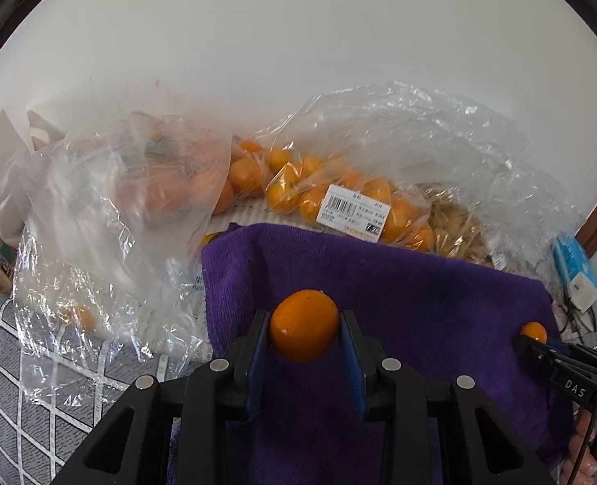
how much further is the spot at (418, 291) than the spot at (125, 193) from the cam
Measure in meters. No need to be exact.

0.04 m

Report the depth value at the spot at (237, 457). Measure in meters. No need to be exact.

0.09 m

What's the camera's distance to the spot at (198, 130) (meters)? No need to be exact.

0.21 m

